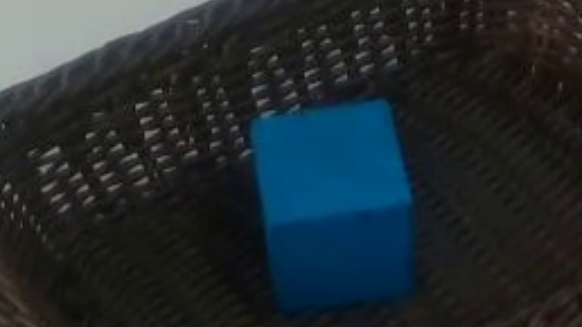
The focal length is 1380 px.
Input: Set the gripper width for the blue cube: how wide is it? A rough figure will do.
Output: 5 centimeters.
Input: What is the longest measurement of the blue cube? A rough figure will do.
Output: 7 centimeters.
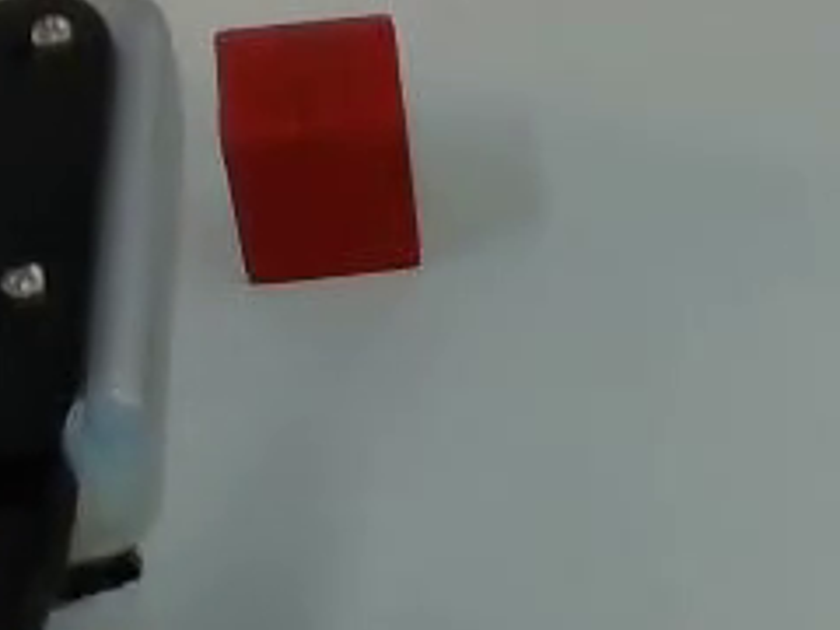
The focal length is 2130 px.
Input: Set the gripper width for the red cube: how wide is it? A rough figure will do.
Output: 5 centimeters.
